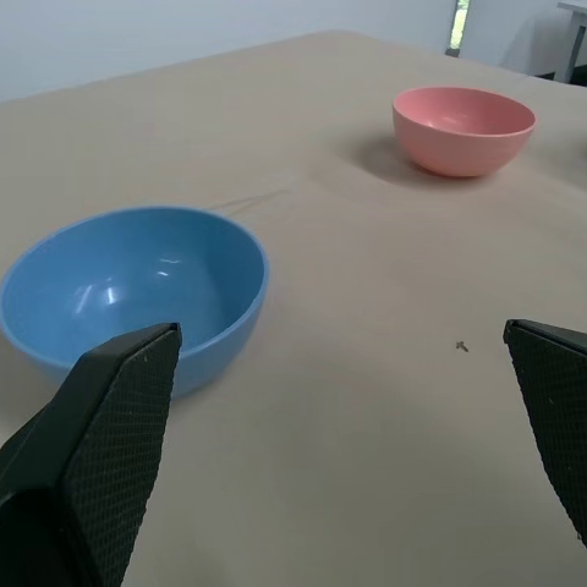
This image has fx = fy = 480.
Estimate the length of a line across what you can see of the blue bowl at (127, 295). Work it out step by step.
True span: about 13.3 cm
Opposite edges: (3, 276), (258, 315)
Span in pixels = sqrt((258 - 3)^2 + (315 - 276)^2) = 258 px
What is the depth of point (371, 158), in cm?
47.6
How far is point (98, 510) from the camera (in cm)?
6.4
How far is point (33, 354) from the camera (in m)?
0.204
